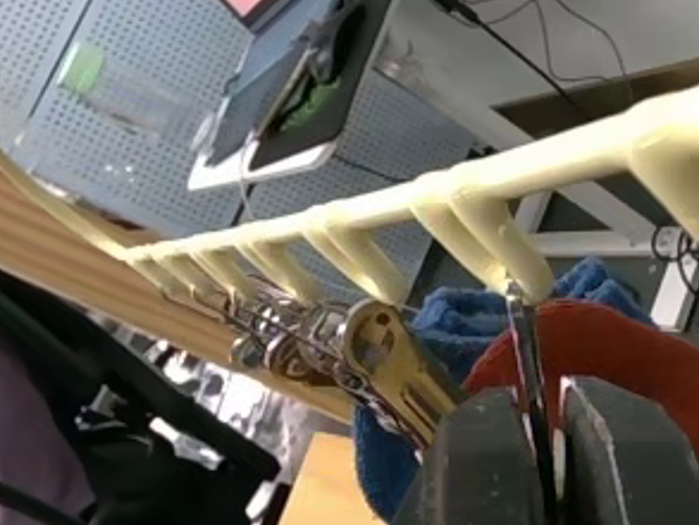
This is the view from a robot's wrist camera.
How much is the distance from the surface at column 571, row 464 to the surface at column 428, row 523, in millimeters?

18

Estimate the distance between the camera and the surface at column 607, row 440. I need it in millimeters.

78

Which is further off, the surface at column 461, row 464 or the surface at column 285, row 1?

surface at column 285, row 1

